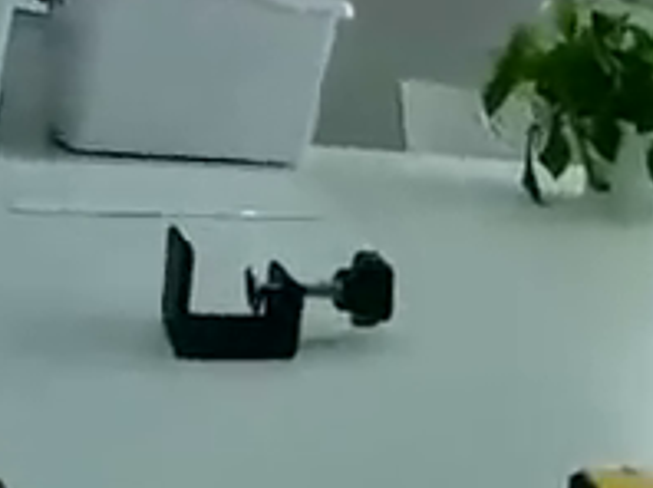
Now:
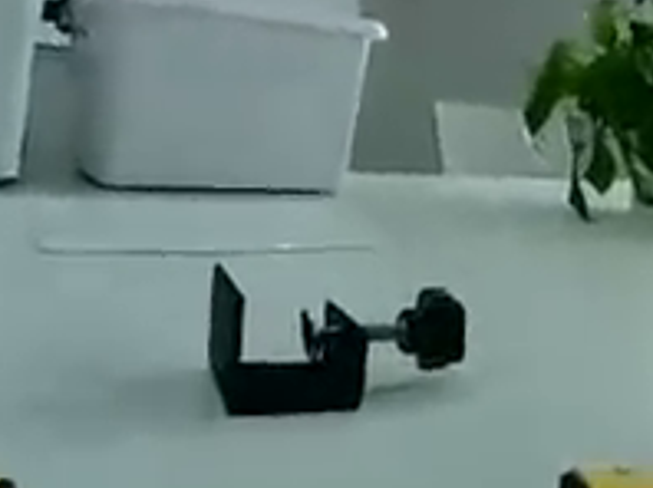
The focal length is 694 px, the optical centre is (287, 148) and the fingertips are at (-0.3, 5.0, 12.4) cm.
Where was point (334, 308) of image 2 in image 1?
[277, 266]
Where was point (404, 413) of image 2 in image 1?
[340, 365]
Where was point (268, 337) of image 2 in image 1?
[215, 291]
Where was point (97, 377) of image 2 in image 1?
[62, 335]
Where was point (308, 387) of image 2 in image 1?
[250, 338]
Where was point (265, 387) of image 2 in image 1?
[212, 337]
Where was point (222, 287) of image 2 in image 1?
[176, 245]
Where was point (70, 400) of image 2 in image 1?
[38, 358]
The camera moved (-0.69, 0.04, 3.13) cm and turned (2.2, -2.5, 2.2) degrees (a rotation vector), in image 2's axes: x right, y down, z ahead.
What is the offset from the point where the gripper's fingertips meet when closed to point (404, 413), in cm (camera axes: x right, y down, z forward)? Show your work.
Same point in image 1: (340, 365)
Lens distortion: too large to triangulate
Estimated depth ≈ 27.0 cm
Right of the camera ≈ 4.8 cm
Down from the camera ≈ 11.0 cm
Offset = (right, down, depth) - fingertips = (4.8, 11.0, 27.0) - (-0.3, 5.0, 12.4) = (5.1, 6.0, 14.6) cm
Between the fingers? no
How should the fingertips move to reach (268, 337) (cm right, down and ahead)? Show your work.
Same point in image 1: (215, 291)
Lens distortion: too large to triangulate
Estimated depth ≈ 35.6 cm
Right of the camera ≈ -1.0 cm
Down from the camera ≈ 10.0 cm
Offset = (right, down, depth) - fingertips = (-1.0, 10.0, 35.6) - (-0.3, 5.0, 12.4) = (-0.7, 5.0, 23.2) cm
Between the fingers? no
